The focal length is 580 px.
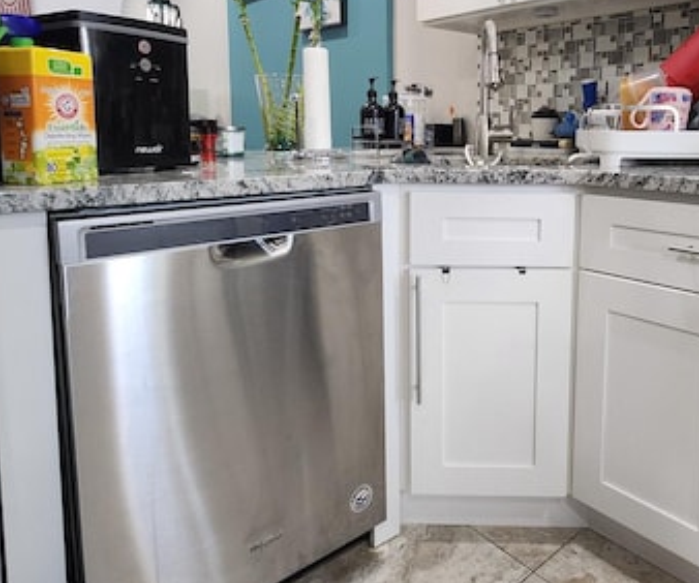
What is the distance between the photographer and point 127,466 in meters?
1.05

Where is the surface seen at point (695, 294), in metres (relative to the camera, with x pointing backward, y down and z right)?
(-1.04, 0.01, 0.66)

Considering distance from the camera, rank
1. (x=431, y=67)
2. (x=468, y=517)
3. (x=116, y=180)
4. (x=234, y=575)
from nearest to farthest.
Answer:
(x=116, y=180), (x=234, y=575), (x=468, y=517), (x=431, y=67)

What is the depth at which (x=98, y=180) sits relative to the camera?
38.3 inches

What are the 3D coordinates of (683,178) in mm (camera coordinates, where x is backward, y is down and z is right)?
(-989, -208, 628)

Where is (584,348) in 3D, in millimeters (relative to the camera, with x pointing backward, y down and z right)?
(-1280, 125, 532)

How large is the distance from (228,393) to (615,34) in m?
1.46

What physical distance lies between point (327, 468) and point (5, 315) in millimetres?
665

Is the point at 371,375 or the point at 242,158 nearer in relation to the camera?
the point at 371,375

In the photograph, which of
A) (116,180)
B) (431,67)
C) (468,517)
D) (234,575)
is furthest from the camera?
(431,67)

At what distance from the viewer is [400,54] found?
2.30m

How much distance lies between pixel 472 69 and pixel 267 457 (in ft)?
4.97

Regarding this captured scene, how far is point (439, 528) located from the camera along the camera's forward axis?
154 cm

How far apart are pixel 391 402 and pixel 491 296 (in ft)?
1.09

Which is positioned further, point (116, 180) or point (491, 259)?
point (491, 259)

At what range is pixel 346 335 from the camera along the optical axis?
1.25 m

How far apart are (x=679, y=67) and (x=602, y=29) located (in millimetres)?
476

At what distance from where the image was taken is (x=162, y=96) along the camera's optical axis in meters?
1.17

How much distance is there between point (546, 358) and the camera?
4.34 ft

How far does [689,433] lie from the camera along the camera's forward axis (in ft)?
3.65

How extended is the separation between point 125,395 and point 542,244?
0.85m

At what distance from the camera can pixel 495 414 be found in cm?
139

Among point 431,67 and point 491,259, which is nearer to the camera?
point 491,259
